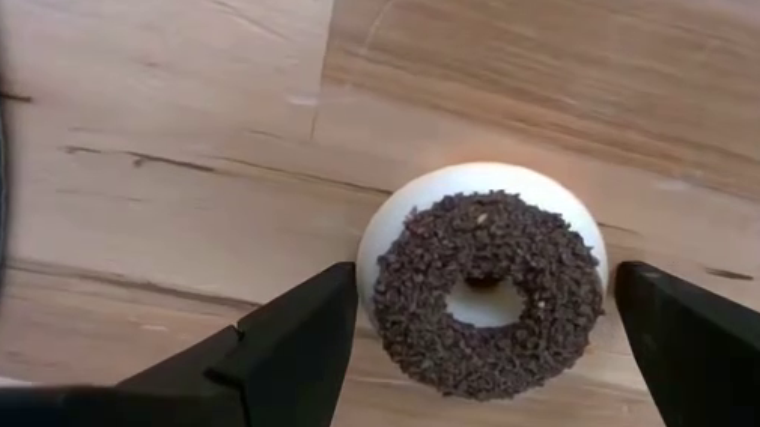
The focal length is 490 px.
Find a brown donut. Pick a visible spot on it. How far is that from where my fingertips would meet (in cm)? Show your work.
Where the fingertips would meet: pixel (497, 281), depth ≈ 10.9 cm
Brown donut: pixel (482, 238), depth ≈ 8.8 cm
Ahead = object depth − fingertip depth = 8.8 − 10.9 = -2.1 cm
Right of the fingertips ≈ -0.5 cm
Down from the fingertips ≈ -1.1 cm
Total distance = √(ahead² + right² + down²) = √((-2.1)² + (-0.5)² + (-1.1)²) = 2.4 cm
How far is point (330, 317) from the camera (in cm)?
8.7
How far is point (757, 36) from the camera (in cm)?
8.7
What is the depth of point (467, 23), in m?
0.09
